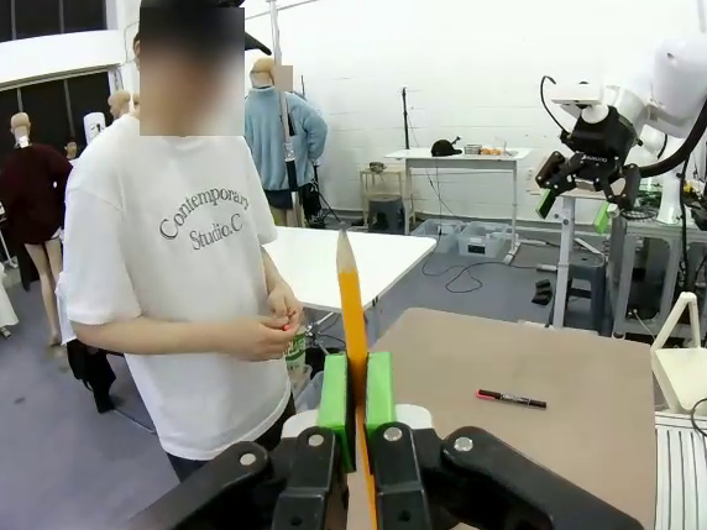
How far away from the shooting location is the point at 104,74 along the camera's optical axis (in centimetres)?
578.7

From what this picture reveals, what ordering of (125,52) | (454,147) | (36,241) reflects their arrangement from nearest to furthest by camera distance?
(36,241), (454,147), (125,52)

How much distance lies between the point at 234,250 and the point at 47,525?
5.881 ft

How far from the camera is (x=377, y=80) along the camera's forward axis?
4324mm

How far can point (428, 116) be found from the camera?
4.220 metres

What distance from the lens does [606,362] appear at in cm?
81.3

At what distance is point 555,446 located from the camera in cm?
63.6

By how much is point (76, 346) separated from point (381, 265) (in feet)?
5.620

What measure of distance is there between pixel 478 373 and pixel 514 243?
3089mm

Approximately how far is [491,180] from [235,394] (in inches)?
151.92

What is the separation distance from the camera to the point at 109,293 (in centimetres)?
56.1

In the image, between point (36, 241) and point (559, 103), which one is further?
point (36, 241)

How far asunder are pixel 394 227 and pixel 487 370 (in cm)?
336.7

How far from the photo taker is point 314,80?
4659 millimetres

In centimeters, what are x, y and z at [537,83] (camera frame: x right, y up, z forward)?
(164.7, 163.4, 358.3)

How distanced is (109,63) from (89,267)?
22.580 ft

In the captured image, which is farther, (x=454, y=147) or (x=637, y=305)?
(x=454, y=147)

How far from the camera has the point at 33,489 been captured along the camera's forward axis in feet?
5.213

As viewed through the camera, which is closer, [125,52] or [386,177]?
[386,177]

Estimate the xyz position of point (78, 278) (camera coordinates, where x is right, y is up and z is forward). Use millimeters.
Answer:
(-383, -19, 544)

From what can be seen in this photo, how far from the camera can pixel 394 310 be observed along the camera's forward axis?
3.031 m

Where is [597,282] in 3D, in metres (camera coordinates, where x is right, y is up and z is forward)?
(1.457, -0.104, 2.414)

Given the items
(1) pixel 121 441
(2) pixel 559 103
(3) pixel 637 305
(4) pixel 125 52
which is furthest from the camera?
(4) pixel 125 52
